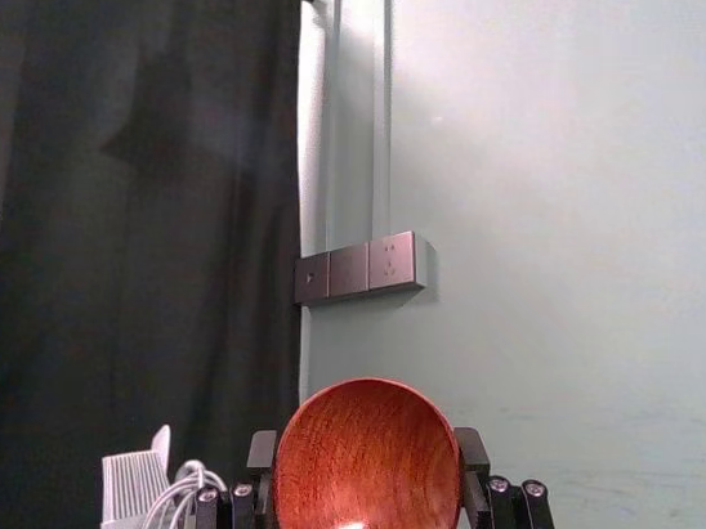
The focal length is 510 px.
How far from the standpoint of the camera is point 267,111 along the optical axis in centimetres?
105.0

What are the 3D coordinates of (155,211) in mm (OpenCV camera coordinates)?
(-341, -91, 859)

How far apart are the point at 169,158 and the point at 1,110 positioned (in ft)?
0.854

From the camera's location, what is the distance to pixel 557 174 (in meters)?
0.710

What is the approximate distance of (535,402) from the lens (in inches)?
26.02

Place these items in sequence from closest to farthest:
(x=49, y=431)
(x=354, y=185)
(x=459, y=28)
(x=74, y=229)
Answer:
(x=49, y=431), (x=74, y=229), (x=459, y=28), (x=354, y=185)

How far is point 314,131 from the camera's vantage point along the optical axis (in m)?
1.066

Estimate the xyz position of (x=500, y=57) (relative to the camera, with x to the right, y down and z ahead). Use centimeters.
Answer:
(23.3, -32.9, 80.9)

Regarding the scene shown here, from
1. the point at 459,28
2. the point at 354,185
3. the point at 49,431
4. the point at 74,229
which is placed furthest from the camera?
the point at 354,185

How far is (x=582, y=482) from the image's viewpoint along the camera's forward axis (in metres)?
0.607

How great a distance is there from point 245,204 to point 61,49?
400mm

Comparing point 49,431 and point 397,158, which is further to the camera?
point 397,158

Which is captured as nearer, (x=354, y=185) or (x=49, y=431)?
(x=49, y=431)

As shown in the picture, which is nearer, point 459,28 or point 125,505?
point 125,505

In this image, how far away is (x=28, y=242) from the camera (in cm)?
73.5

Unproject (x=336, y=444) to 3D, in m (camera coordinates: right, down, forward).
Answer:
(-0.005, 0.058, 0.163)

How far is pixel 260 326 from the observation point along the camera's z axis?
36.04 inches

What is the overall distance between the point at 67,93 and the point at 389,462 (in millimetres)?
878

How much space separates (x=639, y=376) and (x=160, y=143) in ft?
2.667

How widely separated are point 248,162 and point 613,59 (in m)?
0.635

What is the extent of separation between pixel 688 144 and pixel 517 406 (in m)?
0.380

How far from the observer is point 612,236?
25.41 inches

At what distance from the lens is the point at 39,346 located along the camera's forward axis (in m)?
0.718
